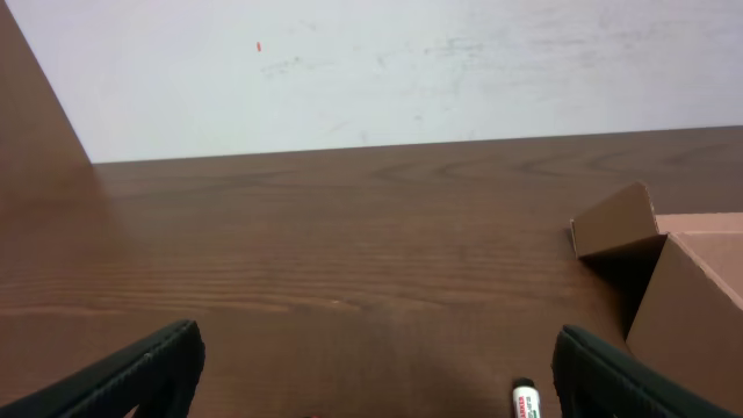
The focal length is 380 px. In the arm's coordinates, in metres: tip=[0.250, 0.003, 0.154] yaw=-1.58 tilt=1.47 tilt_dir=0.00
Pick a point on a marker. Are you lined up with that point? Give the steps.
Marker: at (525, 390)
Spot straight below the gripper: below the picture
Gap right in the picture ≈ 0.085 m
Gap up in the picture ≈ 0.080 m
Picture right, in the arm's axes = (cos(yaw), sin(yaw)) = (cos(-1.58), sin(-1.58)) = (-0.009, -1.000)
Picture up, in the arm's axes = (-sin(yaw), cos(yaw)) = (1.000, -0.009)
Move = gap right · picture right + gap up · picture up = 0.085 · (-0.009, -1.000) + 0.080 · (1.000, -0.009) = (0.079, -0.086) m
Target = tip + move = (0.250, 0.003) + (0.079, -0.086) = (0.329, -0.083) m
Distance to move = √(0.079² + (-0.086)²) = 0.117 m
Lined up (within 0.02 m)? 0.117 ≥ 0.02, so no
